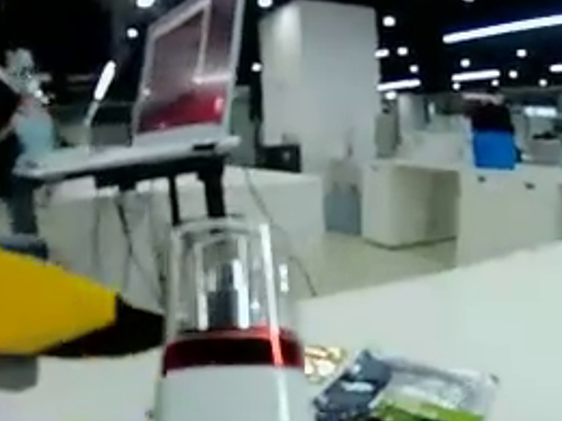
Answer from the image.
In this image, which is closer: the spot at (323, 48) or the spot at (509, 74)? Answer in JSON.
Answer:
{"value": "spot at (323, 48)"}
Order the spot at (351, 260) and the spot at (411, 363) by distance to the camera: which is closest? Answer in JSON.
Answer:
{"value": "spot at (411, 363)"}
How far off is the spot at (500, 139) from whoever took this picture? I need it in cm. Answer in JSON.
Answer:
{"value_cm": 290}
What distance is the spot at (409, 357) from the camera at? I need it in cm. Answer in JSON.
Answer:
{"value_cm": 37}
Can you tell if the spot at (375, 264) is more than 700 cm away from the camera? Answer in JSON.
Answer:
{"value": false}
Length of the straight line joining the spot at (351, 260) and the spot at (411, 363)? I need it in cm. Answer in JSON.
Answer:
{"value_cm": 301}
